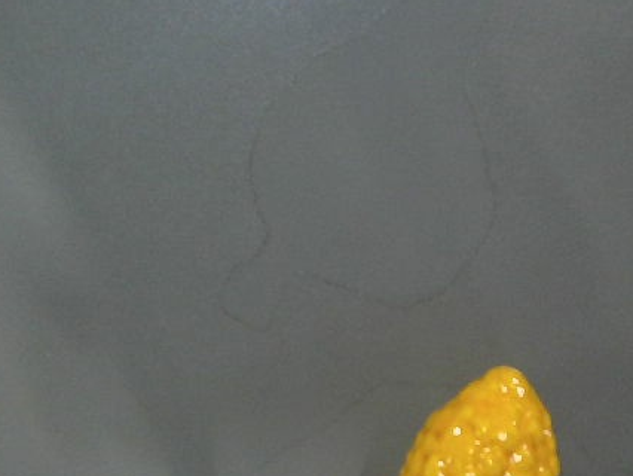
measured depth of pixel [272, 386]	18.6 cm.
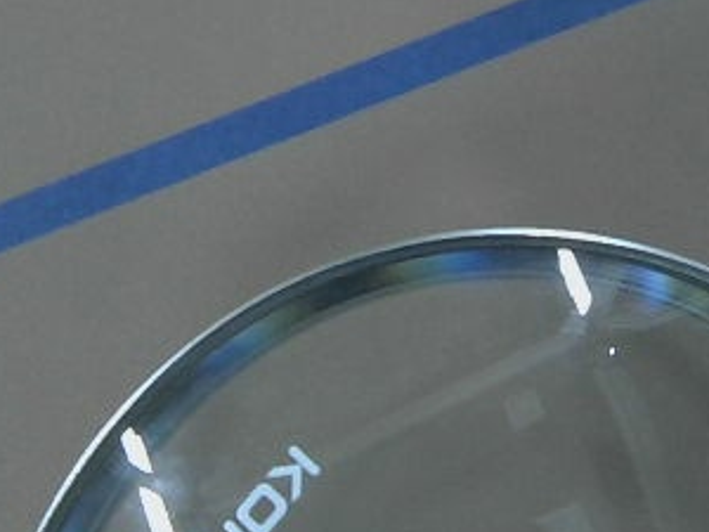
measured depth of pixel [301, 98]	23.8 cm.
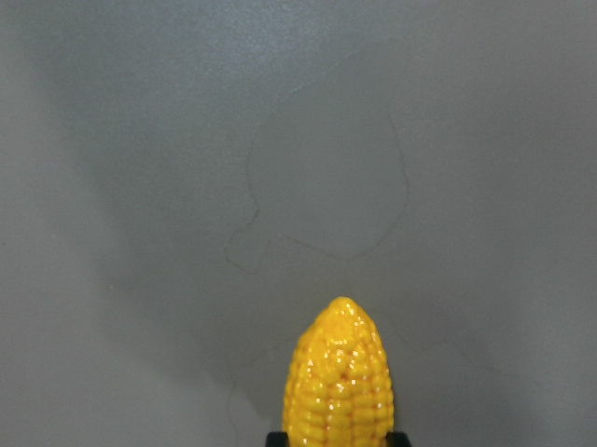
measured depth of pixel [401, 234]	16.9 cm.
